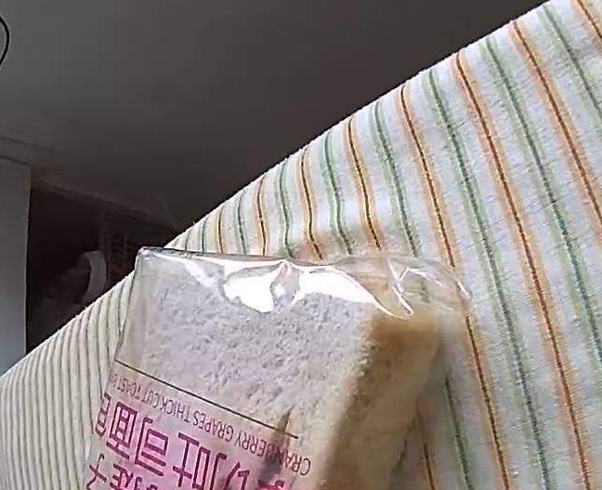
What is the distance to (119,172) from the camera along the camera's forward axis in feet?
2.45

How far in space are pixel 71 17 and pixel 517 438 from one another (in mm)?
556

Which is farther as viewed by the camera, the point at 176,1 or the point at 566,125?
the point at 176,1

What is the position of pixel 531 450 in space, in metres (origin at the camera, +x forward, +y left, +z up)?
(0.110, -0.050, -0.042)

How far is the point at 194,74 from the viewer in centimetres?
61.9

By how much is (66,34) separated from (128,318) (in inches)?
19.31

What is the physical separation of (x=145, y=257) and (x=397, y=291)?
73 millimetres

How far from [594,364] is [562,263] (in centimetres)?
2.3

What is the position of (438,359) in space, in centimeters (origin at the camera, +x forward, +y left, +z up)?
(13.2, -3.3, -2.6)

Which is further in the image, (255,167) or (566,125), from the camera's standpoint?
(255,167)

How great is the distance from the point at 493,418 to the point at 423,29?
572 mm

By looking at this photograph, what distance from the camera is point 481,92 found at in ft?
0.46

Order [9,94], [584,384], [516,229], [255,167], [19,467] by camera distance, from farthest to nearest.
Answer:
[255,167] > [9,94] > [19,467] > [516,229] > [584,384]

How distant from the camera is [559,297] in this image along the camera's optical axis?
116 mm

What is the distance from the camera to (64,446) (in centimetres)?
23.9

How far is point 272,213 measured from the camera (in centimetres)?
18.2

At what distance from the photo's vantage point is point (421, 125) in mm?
151

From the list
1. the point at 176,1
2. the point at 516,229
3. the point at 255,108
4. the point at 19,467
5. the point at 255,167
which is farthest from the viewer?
the point at 255,167

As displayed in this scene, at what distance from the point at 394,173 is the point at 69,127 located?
594mm

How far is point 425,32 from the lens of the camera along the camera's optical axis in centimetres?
60.8

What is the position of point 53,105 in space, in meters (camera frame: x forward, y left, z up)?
(0.608, 0.281, 0.171)

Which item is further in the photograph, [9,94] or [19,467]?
[9,94]

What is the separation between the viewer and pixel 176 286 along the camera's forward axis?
141 millimetres
